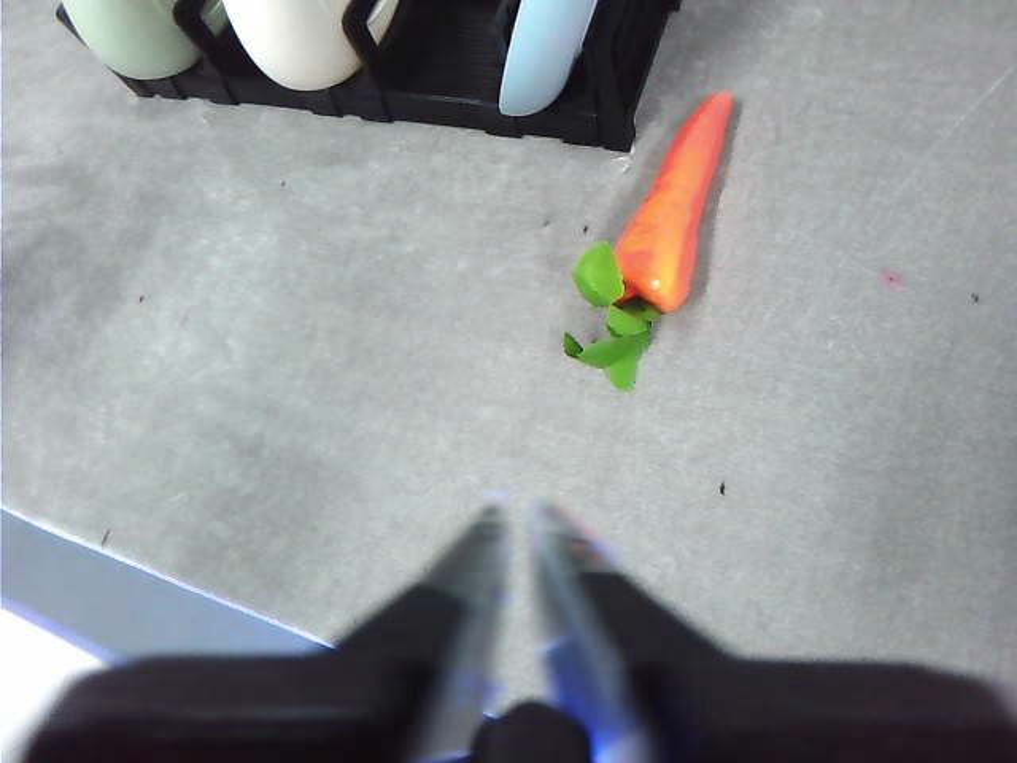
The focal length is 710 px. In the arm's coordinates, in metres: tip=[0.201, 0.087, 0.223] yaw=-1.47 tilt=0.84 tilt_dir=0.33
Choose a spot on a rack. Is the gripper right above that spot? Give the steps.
Rack: pixel (433, 72)
Going straight down, the gripper lands at: (630, 637)
Gap right in the picture: about -0.105 m
Gap up in the picture: about 0.343 m
Picture right, in the arm's axes = (cos(yaw), sin(yaw)) = (cos(-1.47), sin(-1.47)) = (0.101, -0.995)
Picture up, in the arm's axes = (-sin(yaw), cos(yaw)) = (0.995, 0.101)
Move = gap right * picture right + gap up * picture up = -0.105 * (0.101, -0.995) + 0.343 * (0.995, 0.101) = (0.331, 0.139) m
New position = tip + move = (0.201, 0.087) + (0.331, 0.139) = (0.532, 0.226) m
Distance to move = sqrt(0.331^2 + 0.139^2) = 0.359 m
Lined up (within 0.02 m)? 0.359 >= 0.02, so no
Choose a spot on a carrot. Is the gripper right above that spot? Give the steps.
Carrot: pixel (655, 250)
Going straight down, the gripper lands at: (630, 637)
Gap right in the picture: about 0.027 m
Gap up in the picture: about 0.173 m
Picture right, in the arm's axes = (cos(yaw), sin(yaw)) = (cos(-1.47), sin(-1.47)) = (0.101, -0.995)
Picture up, in the arm's axes = (-sin(yaw), cos(yaw)) = (0.995, 0.101)
Move = gap right * picture right + gap up * picture up = 0.027 * (0.101, -0.995) + 0.173 * (0.995, 0.101) = (0.175, -0.009) m
New position = tip + move = (0.201, 0.087) + (0.175, -0.009) = (0.376, 0.078) m
Distance to move = sqrt(0.175^2 + (-0.009)^2) = 0.175 m
Lined up (within 0.02 m)? 0.175 >= 0.02, so no
